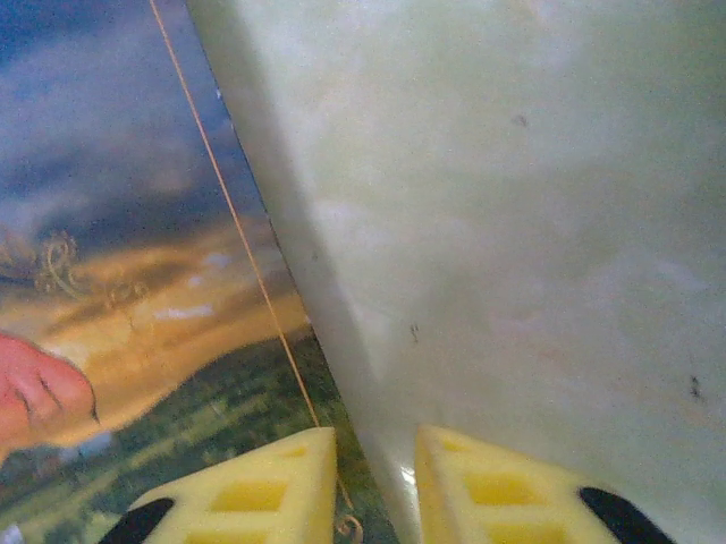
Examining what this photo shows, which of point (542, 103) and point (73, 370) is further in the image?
point (73, 370)

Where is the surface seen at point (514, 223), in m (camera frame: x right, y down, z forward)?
(0.029, -0.010, 0.086)

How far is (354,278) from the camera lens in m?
0.100

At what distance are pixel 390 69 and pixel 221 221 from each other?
0.050 metres

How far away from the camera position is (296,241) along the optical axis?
0.342 ft

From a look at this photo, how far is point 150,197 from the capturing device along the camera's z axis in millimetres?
101

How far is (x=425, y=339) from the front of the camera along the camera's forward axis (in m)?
0.096

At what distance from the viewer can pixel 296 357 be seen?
9.9 centimetres

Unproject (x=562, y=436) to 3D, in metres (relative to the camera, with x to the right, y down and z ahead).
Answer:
(0.039, 0.033, 0.088)

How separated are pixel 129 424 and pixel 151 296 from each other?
3.4cm

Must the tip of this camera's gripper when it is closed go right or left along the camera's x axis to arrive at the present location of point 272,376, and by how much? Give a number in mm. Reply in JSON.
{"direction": "left", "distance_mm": 23}

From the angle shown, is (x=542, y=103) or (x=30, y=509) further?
(x=30, y=509)

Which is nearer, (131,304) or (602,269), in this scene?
(602,269)

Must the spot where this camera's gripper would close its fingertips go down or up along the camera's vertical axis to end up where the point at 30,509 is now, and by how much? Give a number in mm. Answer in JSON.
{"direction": "down", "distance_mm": 27}

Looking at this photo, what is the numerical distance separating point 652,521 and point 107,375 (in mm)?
123

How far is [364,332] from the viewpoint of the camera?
0.101 m

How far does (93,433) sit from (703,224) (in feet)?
0.466

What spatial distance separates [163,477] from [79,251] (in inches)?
2.31

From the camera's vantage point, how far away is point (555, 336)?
86mm

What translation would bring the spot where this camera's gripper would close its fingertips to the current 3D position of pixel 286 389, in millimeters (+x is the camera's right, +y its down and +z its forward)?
(-20, -10, 6)

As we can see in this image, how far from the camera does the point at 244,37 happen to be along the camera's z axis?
0.103 m

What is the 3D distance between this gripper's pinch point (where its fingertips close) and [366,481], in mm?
14

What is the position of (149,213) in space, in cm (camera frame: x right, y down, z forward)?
(-5.0, -1.4, 10.1)

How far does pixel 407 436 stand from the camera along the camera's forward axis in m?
0.100

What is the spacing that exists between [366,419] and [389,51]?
0.081m
